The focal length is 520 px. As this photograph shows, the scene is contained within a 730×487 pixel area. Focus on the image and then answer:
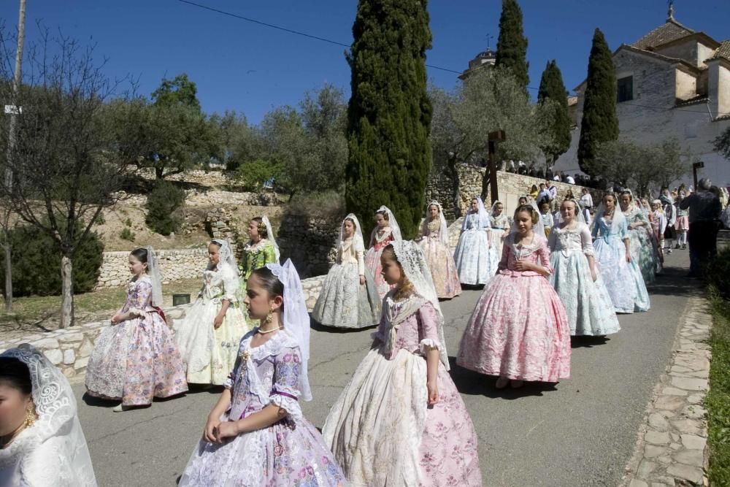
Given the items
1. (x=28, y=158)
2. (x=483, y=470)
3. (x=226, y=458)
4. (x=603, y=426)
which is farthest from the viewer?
(x=28, y=158)

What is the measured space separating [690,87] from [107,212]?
118 feet

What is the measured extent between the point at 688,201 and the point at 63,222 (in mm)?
15463

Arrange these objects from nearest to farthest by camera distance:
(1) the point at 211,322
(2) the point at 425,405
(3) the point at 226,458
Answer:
(3) the point at 226,458
(2) the point at 425,405
(1) the point at 211,322

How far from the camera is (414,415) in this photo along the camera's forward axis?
318 centimetres

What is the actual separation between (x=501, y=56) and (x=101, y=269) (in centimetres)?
2358

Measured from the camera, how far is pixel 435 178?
2455 centimetres

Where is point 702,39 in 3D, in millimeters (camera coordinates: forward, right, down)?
(34656, 22648, -13711)

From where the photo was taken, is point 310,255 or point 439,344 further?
point 310,255

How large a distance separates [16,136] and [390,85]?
9.55m

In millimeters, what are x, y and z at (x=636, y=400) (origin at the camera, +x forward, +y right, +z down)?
(4977, 2619, 1512)

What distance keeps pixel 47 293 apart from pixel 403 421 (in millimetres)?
17059

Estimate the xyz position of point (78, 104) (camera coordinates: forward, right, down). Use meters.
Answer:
(9.33, -5.17, -2.50)

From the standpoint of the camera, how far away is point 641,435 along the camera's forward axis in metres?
4.23

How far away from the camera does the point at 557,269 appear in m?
7.05

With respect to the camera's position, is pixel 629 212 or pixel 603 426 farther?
pixel 629 212

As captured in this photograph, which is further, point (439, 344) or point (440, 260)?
point (440, 260)

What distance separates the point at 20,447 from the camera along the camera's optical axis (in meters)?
1.92

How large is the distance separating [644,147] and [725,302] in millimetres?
24514

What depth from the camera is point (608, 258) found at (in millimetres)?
8758

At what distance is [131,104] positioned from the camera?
37.3 ft

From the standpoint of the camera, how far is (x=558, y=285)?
6984 mm

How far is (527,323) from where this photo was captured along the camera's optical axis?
5113mm
